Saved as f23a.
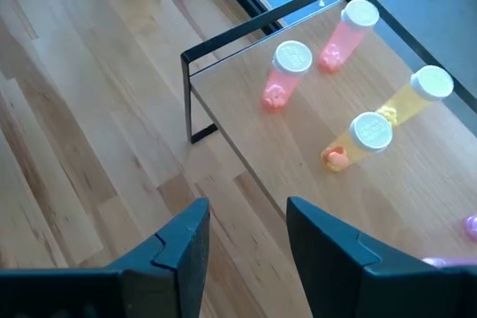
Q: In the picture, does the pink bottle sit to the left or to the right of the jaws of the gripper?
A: right
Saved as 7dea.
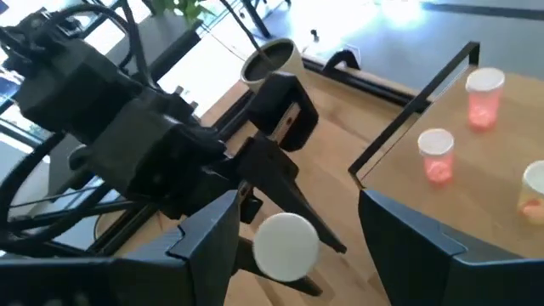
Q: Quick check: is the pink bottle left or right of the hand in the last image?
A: right
